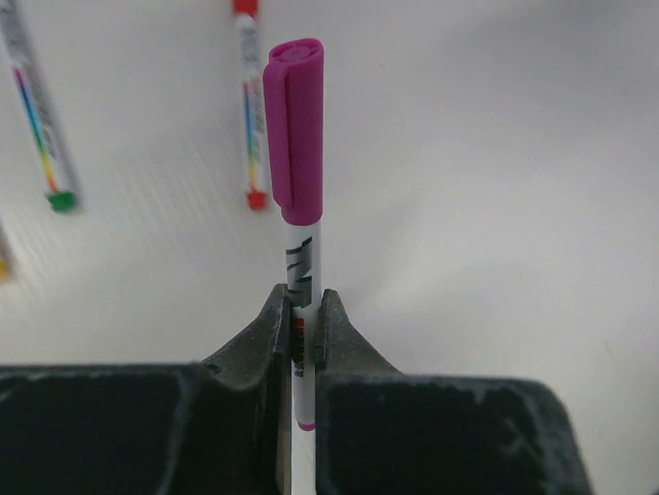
point (292, 146) distance from lens (mm) ... 89
point (634, 364) / point (175, 309) distance (mm) ... 291
point (137, 446) ↔ point (301, 223) distance (mm) ... 74
closest to lens, point (301, 223) or point (367, 363) ... point (367, 363)
further back: point (137, 446) or point (175, 309) ... point (175, 309)
